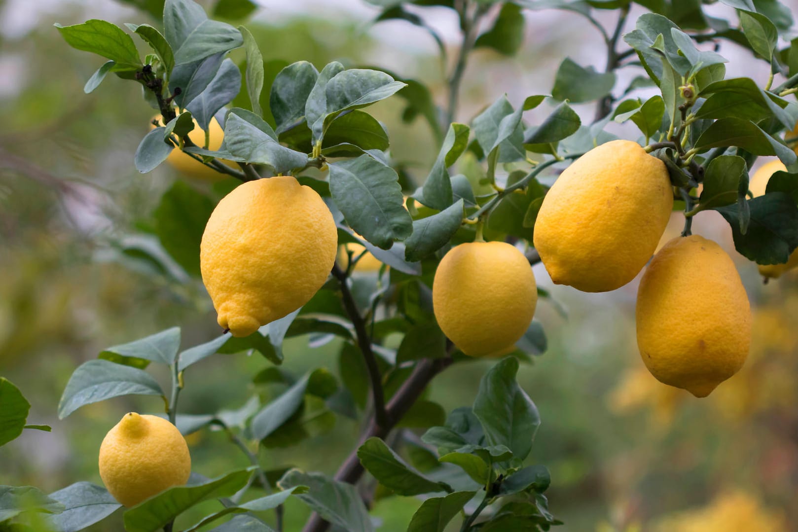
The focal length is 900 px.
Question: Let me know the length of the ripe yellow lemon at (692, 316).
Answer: 3.7 inches.

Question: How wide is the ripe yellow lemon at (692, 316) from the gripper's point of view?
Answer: 2.6 inches.

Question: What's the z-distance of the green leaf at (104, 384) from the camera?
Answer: 23.0 inches.

